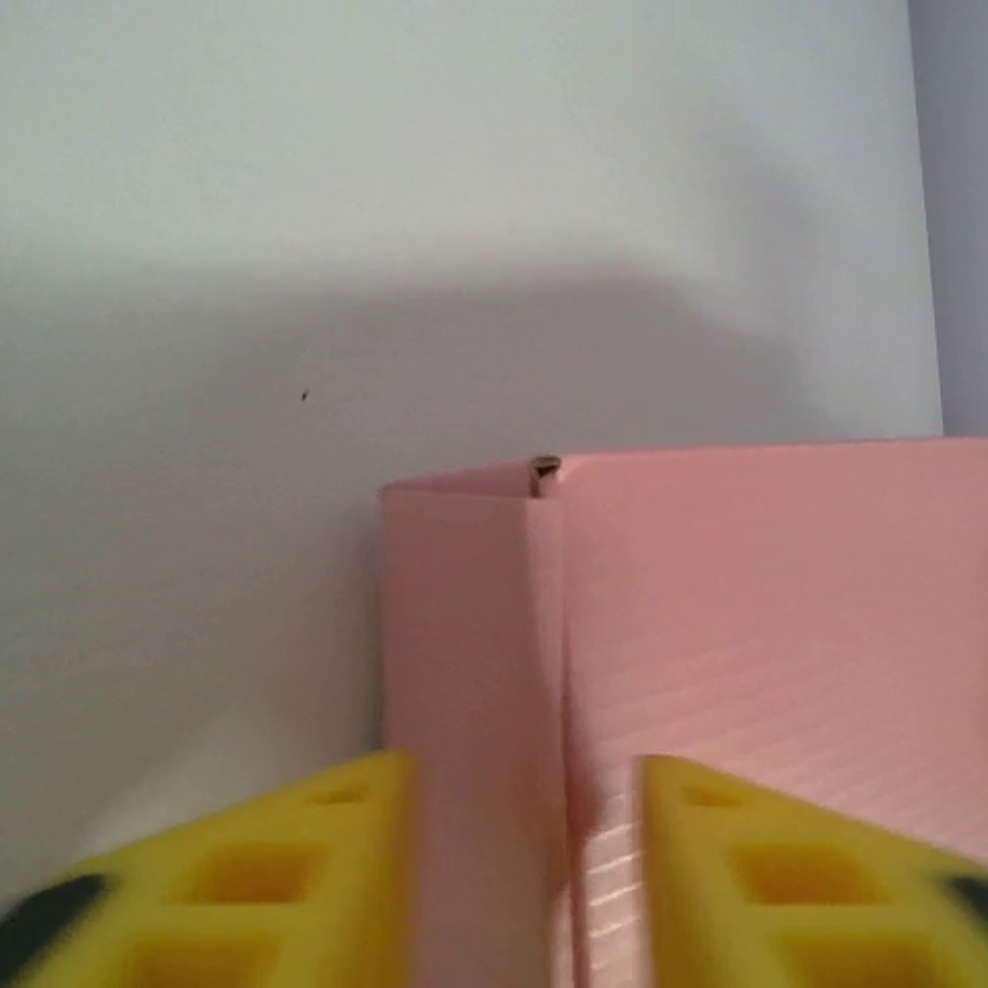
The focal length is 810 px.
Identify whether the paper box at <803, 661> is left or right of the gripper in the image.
right

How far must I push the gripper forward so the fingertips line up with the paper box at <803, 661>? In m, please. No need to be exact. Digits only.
0.03

